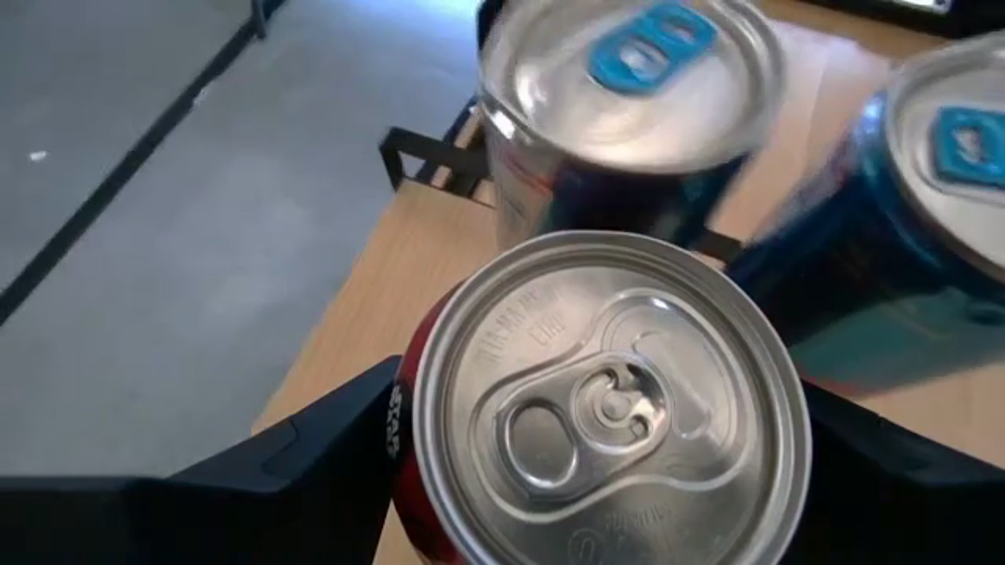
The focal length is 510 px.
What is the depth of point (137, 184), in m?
1.458
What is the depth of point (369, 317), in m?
0.211
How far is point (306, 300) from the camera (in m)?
1.282
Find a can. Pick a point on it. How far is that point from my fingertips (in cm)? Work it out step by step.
Where the fingertips would meet: pixel (554, 376), depth ≈ 11.0 cm
Can: pixel (633, 85), depth ≈ 8.5 cm
Ahead = object depth − fingertip depth = 8.5 − 11.0 = -2.5 cm
Right of the fingertips ≈ 1.1 cm
Down from the fingertips ≈ -5.3 cm
Distance = √(ahead² + right² + down²) = √((-2.5)² + 1.1² + (-5.3)²) = 6.0 cm
